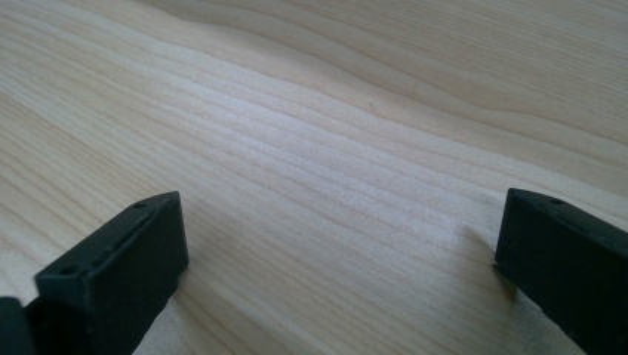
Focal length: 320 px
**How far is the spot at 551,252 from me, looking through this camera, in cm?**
6.8

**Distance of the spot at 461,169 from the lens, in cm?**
10.9

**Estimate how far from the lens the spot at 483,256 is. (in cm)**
9.6

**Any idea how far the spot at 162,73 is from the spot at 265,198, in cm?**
7.1

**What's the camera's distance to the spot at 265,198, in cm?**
10.5

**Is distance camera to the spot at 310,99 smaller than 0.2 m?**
Yes.

